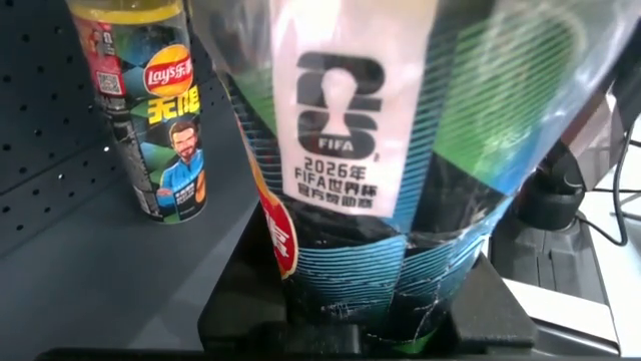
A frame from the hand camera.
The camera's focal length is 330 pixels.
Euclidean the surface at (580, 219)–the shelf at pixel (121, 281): 0.589 metres
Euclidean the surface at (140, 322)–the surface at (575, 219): 0.559 metres
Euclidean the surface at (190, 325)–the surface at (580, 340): 0.411 metres
